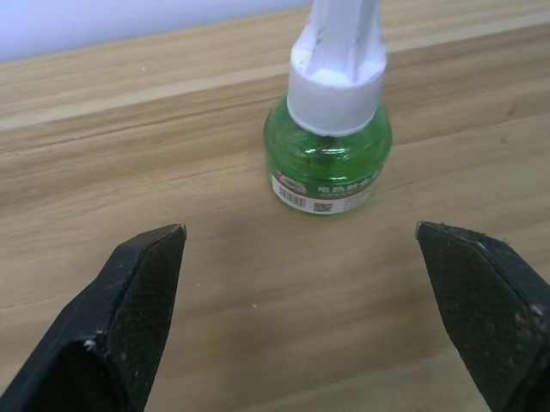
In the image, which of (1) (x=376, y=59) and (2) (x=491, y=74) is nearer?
(1) (x=376, y=59)

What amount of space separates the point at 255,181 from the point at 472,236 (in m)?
0.08

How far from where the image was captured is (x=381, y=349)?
0.10 m

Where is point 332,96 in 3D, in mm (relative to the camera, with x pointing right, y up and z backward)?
(15, 28, -85)

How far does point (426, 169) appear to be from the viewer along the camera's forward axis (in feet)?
0.46

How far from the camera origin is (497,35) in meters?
0.18

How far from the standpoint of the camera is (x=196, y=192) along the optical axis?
138 millimetres

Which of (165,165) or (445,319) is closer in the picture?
(445,319)

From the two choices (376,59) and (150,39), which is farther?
(150,39)

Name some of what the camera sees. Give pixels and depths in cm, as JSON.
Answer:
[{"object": "white cap", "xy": [334, 96], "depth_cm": 8.4}]

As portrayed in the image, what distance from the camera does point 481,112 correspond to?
0.508ft

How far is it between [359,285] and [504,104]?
11.8 centimetres

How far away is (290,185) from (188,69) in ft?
0.35

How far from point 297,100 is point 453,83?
0.373 ft

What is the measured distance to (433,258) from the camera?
9.1cm

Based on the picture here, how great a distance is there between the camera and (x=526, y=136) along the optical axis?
147 mm

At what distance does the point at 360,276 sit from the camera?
0.382ft

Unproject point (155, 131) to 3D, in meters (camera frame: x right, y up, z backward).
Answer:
(-0.055, 0.035, -0.158)
